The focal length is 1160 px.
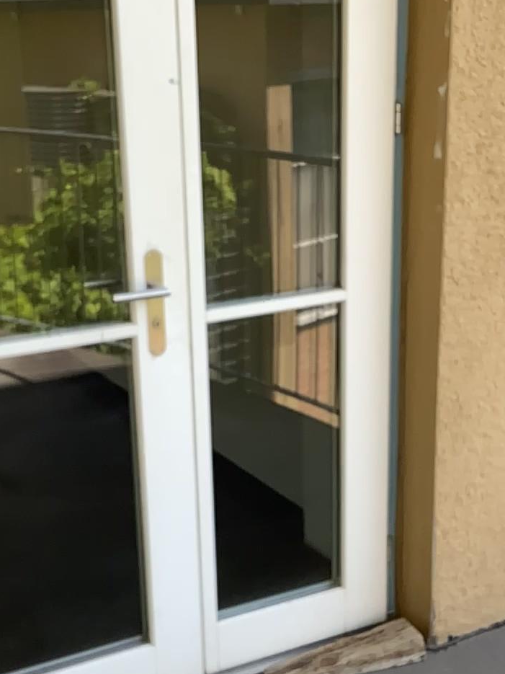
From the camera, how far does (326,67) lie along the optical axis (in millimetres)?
2642

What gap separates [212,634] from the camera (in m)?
2.78

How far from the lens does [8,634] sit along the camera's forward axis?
2.56 m

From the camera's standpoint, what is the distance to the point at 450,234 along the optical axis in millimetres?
2651

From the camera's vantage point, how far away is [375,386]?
2796 millimetres

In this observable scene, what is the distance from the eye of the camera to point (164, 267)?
8.16 ft

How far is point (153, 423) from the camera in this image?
2557 millimetres

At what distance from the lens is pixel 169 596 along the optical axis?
2.69 m

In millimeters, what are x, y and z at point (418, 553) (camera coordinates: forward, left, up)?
(2885, -417, -543)

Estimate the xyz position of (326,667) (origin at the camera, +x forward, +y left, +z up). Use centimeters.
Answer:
(284, -18, -82)

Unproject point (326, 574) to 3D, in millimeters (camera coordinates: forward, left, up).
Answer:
(2963, -192, -615)

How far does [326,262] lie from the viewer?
9.07 ft
